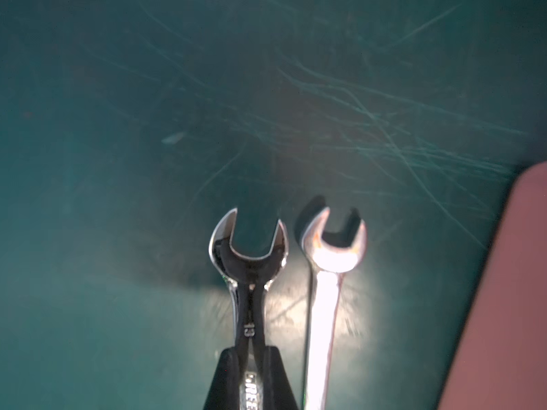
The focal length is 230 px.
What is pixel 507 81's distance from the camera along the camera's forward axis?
99mm

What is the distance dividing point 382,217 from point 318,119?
0.168 ft

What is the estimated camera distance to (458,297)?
121 mm

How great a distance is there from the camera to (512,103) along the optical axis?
101 millimetres

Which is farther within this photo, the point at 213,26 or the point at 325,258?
the point at 325,258

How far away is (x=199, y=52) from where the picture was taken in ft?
0.295

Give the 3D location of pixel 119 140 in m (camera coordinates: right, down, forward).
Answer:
(-0.067, -0.026, 0.095)

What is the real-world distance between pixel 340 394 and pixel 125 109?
17.8 centimetres

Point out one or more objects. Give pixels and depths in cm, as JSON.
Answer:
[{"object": "mat", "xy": [72, 177], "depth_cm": 9.8}]

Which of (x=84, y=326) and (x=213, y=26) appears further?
(x=84, y=326)

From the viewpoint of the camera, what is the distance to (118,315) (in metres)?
0.115

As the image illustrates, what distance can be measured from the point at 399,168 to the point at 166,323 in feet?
0.443

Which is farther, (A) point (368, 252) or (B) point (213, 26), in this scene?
(A) point (368, 252)

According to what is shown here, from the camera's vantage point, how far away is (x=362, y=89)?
0.317 ft

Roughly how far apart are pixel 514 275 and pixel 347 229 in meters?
0.075

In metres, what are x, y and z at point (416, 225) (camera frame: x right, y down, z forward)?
(0.066, 0.009, 0.111)

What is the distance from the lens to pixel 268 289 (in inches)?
4.50

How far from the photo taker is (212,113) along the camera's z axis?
3.75 inches
